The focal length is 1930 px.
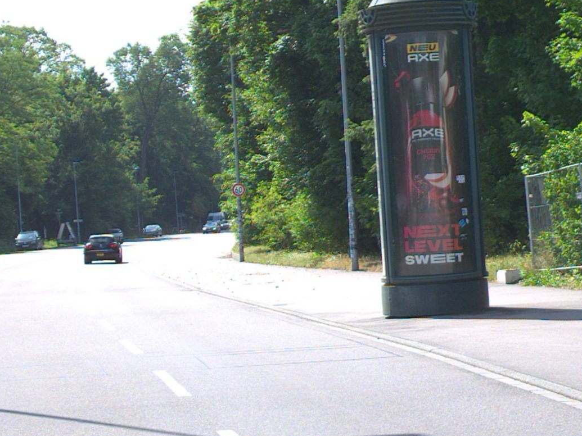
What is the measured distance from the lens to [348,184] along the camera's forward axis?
63074 mm

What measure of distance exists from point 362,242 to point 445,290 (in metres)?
37.0

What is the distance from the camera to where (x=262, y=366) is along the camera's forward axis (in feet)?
68.4

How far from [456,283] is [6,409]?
1095cm

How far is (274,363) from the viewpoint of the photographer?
20.8 m

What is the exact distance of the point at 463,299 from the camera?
2700 centimetres

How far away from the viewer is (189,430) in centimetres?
1495

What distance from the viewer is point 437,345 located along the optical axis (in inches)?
866

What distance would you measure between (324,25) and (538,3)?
44.5 feet

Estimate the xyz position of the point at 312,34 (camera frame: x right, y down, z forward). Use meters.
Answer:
(0.66, -5.53, 58.53)

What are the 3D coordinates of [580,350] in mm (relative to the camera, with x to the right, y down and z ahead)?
(3038, 1389, 20142)

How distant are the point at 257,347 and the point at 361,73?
30.5 metres

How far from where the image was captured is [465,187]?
26989mm

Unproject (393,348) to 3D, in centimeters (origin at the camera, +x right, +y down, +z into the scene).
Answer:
(119, 151, 2241)

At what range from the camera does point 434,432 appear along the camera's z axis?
14250 millimetres

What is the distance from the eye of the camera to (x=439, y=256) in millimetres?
27001

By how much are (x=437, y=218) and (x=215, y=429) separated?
40.8 feet
